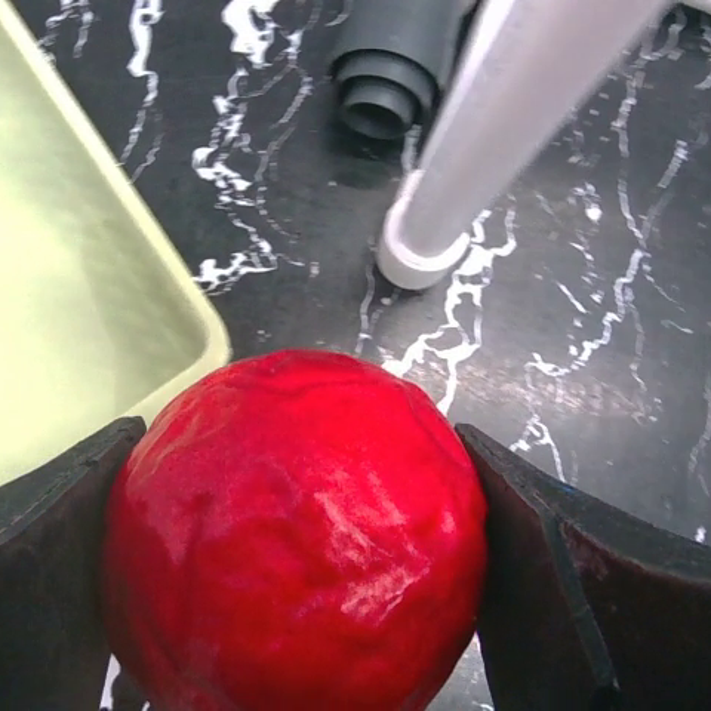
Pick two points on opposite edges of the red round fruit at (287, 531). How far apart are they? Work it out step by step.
Real size ≈ 6.3 cm
Edges: (107, 531), (483, 531)
Size in pixels = 483 - 107 = 376 px
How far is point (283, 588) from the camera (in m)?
0.091
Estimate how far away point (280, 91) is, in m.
0.319
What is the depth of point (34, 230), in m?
0.303
